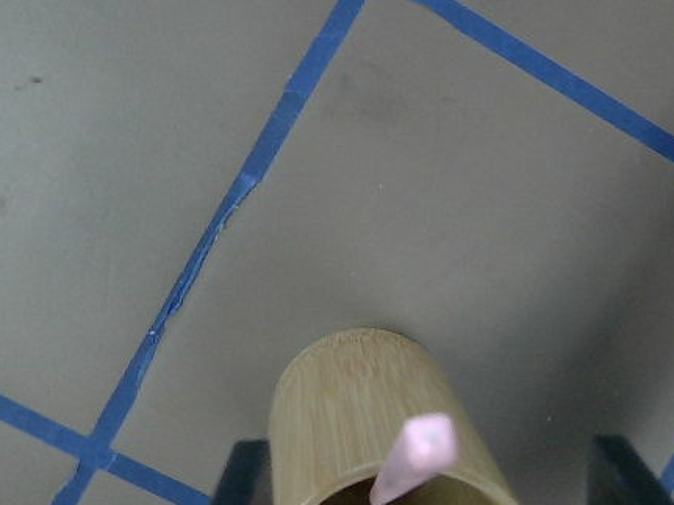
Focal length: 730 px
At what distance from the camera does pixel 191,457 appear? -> About 325mm from the camera.
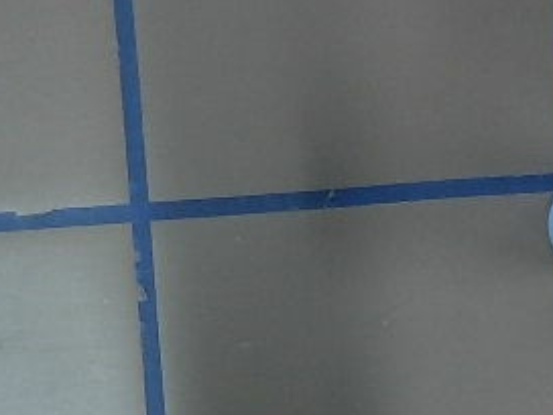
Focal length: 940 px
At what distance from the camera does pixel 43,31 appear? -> About 483mm from the camera.
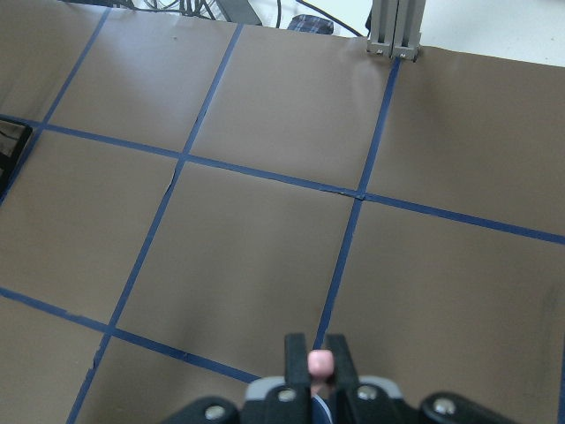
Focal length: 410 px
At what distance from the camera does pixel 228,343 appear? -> About 461mm from the camera.
